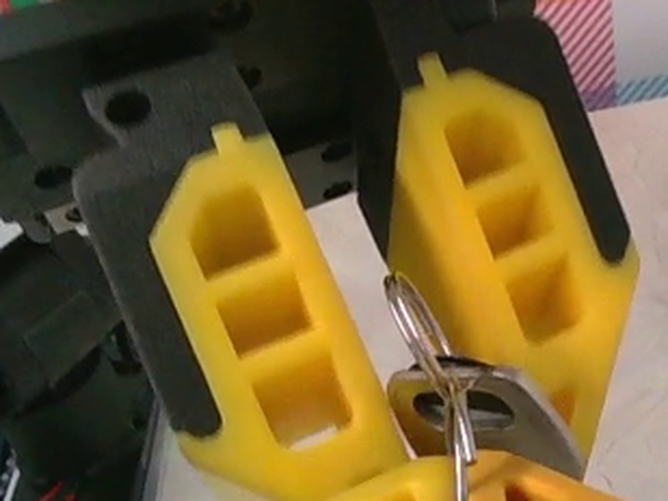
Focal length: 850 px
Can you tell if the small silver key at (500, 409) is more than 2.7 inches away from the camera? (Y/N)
Y
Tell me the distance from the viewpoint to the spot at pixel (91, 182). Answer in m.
0.111 meters or so.
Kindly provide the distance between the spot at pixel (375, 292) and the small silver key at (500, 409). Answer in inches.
My estimate is 17.7 inches.
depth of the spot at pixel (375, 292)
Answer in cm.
I'd estimate 55.8 centimeters.
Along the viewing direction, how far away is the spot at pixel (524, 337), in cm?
That's 12.2 centimeters.
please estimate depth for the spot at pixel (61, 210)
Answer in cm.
Around 14.8 centimeters.
